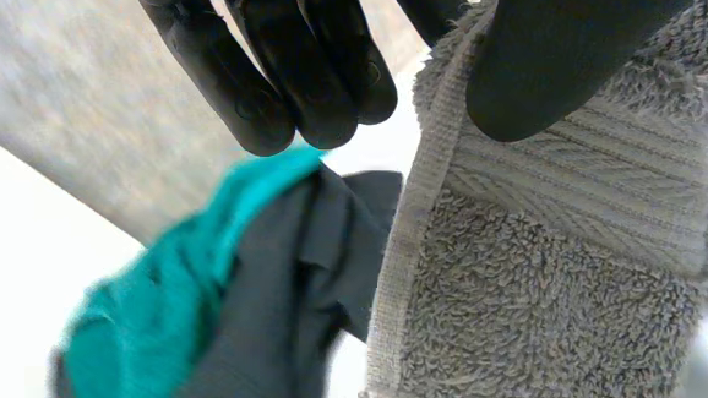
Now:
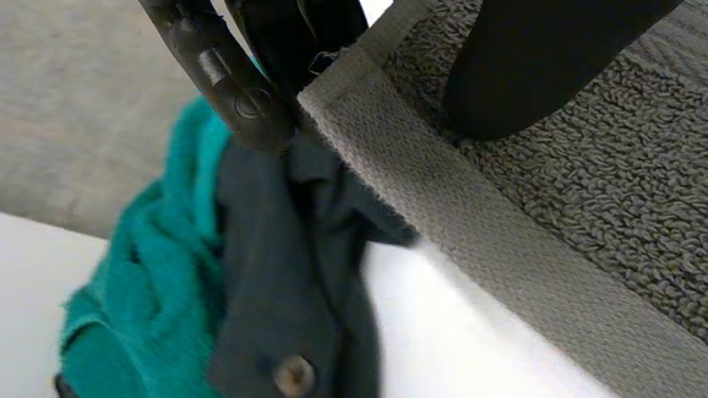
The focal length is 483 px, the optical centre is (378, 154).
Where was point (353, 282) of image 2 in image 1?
[317, 364]
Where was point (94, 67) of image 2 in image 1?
[182, 99]
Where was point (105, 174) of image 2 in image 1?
[159, 187]
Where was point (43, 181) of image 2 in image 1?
[108, 178]
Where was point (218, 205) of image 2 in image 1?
[235, 257]
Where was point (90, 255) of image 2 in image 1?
[123, 249]
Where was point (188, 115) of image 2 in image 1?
[238, 176]
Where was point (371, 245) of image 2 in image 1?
[345, 334]
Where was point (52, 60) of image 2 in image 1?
[152, 85]
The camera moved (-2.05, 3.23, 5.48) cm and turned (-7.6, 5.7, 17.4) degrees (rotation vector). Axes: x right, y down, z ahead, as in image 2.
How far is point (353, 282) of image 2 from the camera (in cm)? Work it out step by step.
Same point in image 1: (317, 364)
Lens distortion: small
With the camera's turn undone = (317, 364) rotated by (7.6, -5.7, -17.4) degrees = (327, 309)
Parallax in y = 309 - 282 = 27 px
Pixels from centre = 309 - 154 = 155 px
Depth = (focal length · move down - pixels from centre · move ahead) / parallax = (483 · 3.23 - 155 · 5.48) / 27 = (1560.09 - 849.4) / 27 = 710.69 / 27 = 26.3 cm
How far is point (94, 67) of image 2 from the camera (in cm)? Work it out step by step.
Same point in image 1: (182, 99)
Lens distortion: small
With the camera's turn undone = (182, 99) rotated by (7.6, -5.7, -17.4) degrees = (102, 103)
Parallax in y = 103 - 67 = 36 px
Pixels from centre = 103 - 154 = -51 px
Depth = (focal length · move down - pixels from centre · move ahead) / parallax = (483 · 3.23 - (-51) · 5.48) / 36 = (1560.09 - (-279.48)) / 36 = 1839.57 / 36 = 51.1 cm
